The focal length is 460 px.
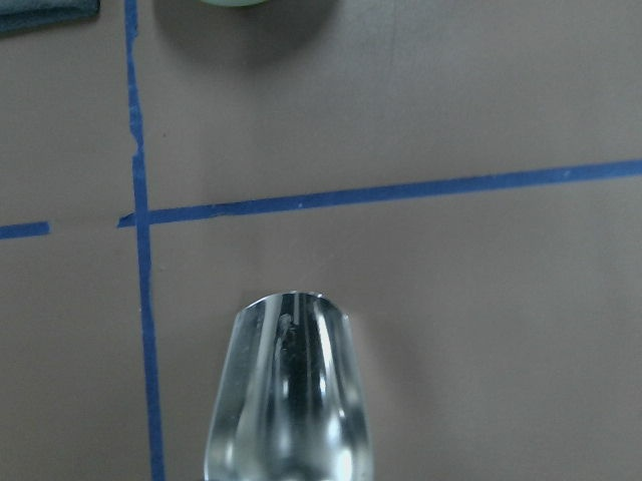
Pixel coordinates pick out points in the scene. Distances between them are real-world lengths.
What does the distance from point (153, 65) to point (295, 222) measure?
0.503 ft

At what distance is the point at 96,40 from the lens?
0.338m

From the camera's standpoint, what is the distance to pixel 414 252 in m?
0.302

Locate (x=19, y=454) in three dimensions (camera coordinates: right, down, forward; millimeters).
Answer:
(-219, 156, 333)

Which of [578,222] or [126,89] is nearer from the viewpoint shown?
[578,222]

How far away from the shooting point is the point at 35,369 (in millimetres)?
334

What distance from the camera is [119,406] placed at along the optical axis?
32.4 centimetres

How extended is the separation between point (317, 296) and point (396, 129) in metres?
0.122

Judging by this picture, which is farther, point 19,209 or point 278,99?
point 19,209

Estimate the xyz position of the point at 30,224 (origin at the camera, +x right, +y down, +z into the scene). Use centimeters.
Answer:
(-21.3, -1.0, 33.9)

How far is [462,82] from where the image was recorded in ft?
0.991

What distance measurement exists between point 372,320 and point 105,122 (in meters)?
0.235

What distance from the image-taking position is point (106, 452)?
32.4 centimetres

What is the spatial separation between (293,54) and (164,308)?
197mm

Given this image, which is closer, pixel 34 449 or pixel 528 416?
pixel 528 416

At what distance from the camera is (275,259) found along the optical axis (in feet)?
1.030

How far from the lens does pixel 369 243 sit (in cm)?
30.6

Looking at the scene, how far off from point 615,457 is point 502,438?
0.222ft

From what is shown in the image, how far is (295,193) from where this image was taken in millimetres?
314

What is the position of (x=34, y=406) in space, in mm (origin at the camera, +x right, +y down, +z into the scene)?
(-207, 121, 333)

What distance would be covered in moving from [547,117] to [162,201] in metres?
0.263
